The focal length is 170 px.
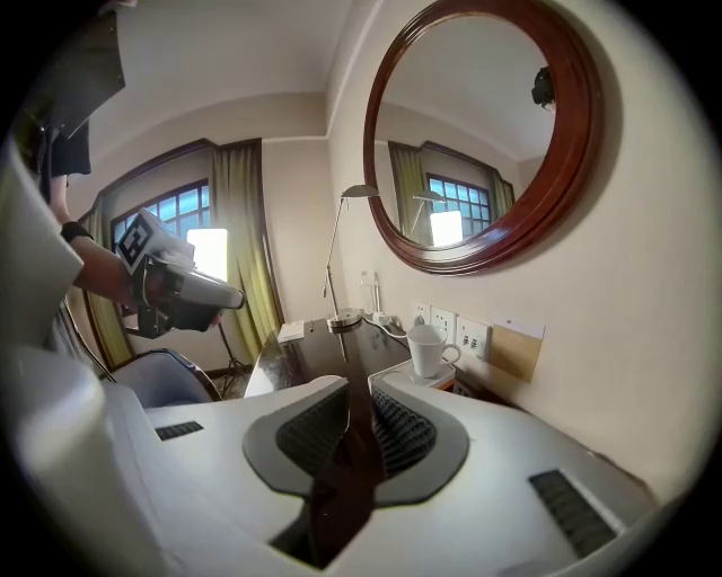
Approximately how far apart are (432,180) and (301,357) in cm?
66.1

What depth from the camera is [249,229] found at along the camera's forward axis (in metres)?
1.229

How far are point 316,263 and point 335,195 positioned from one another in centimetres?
58.9

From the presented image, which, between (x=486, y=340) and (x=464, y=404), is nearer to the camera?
(x=464, y=404)

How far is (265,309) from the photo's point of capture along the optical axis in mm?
1347

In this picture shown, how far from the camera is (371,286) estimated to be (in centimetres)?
85.6

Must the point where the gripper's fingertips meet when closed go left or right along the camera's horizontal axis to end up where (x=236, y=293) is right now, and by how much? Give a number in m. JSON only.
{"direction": "left", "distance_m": 0.149}

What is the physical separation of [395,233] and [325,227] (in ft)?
3.180

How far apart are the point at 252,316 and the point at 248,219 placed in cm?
85.0

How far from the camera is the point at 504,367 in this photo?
26.5cm

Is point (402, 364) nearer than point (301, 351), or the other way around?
point (402, 364)

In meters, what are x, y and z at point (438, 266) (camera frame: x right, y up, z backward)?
(0.182, 0.063, -0.390)

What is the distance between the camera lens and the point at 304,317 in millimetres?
1412

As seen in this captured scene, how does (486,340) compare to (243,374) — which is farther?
(243,374)

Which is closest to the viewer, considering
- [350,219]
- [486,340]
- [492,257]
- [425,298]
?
[492,257]

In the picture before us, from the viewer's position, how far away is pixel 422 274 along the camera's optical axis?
0.492 m

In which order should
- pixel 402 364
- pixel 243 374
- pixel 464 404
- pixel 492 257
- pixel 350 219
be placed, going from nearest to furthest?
pixel 464 404, pixel 492 257, pixel 402 364, pixel 350 219, pixel 243 374

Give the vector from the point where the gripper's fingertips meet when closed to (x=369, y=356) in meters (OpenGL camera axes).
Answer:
(0.025, -0.150, -0.408)

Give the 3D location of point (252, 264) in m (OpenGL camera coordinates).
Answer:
(-0.945, 0.238, -1.278)

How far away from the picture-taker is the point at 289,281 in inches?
52.53

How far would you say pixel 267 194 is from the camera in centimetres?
117.3

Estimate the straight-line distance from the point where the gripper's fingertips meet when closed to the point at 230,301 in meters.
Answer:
0.175

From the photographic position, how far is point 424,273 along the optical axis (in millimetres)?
482

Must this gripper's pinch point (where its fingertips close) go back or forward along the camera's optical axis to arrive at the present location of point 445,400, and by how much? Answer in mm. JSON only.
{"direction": "back", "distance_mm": 37}

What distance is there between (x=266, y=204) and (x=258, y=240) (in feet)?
1.000

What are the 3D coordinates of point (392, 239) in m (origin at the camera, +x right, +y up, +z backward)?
(0.100, 0.186, -0.578)

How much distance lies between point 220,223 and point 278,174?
0.656m
